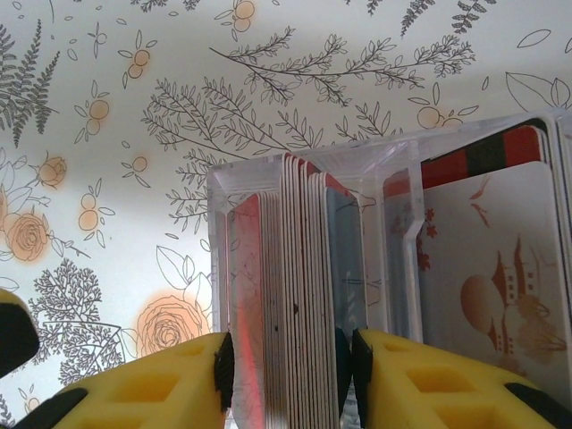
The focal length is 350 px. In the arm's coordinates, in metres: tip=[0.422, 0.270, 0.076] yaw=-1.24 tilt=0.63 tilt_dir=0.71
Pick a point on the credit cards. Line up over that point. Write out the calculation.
Credit cards: pixel (296, 286)
Going straight down, the gripper lands at: (293, 347)
Error right in the picture ≈ 0.006 m
Error up in the picture ≈ 0.017 m
Picture right, in the arm's axes = (cos(yaw), sin(yaw)) = (cos(-1.24), sin(-1.24)) = (0.325, -0.946)
Picture up, in the arm's axes = (-sin(yaw), cos(yaw)) = (0.946, 0.325)
Move = error right × picture right + error up × picture up = 0.006 × (0.325, -0.946) + 0.017 × (0.946, 0.325) = (0.018, 0.000) m
New position = tip + move = (0.422, 0.270) + (0.018, 0.000) = (0.440, 0.270) m
Length of the move = √(0.018² + 0.000²) = 0.018 m
Lined up before moving (within 0.02 m)? 0.018 < 0.02, so yes
